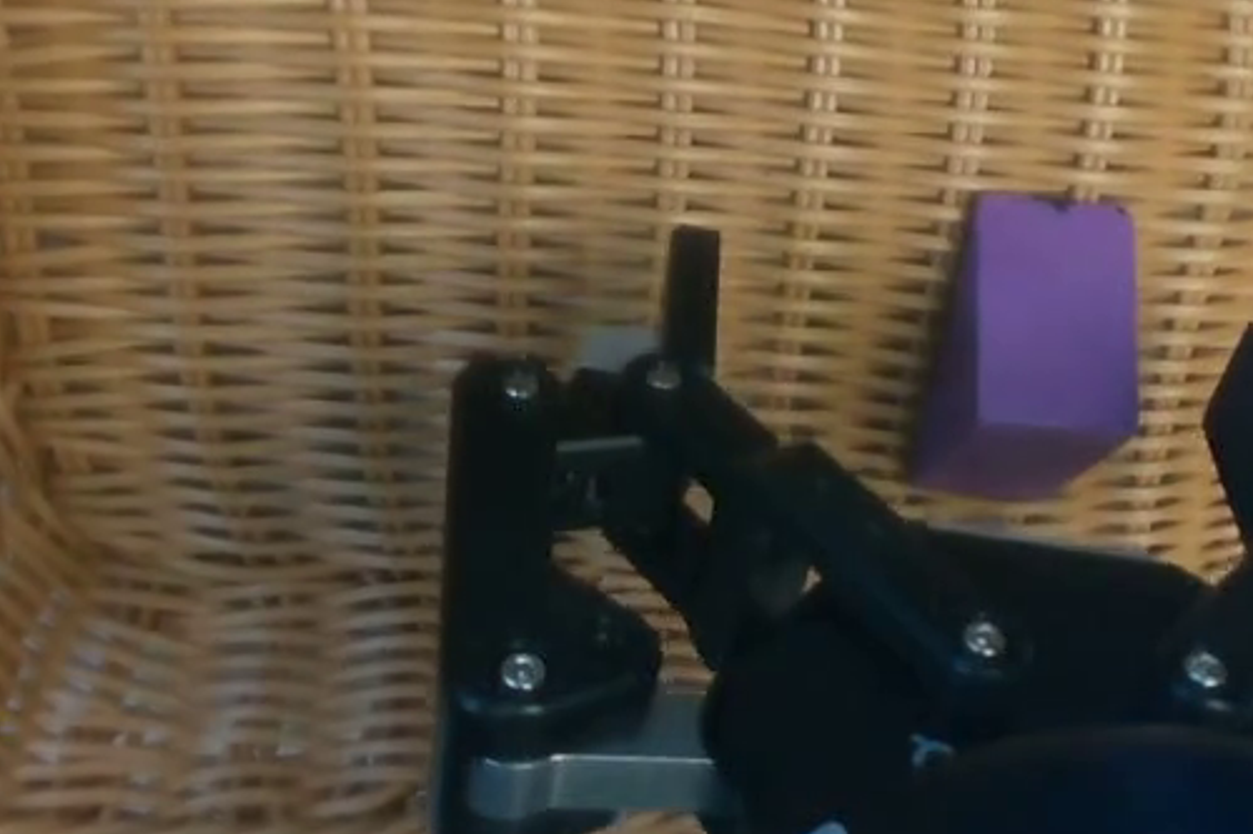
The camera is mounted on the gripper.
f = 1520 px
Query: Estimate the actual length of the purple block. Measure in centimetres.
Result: 5.8
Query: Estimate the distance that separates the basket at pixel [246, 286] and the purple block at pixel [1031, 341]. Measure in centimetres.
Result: 13.8
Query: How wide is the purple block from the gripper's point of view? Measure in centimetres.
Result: 3.7
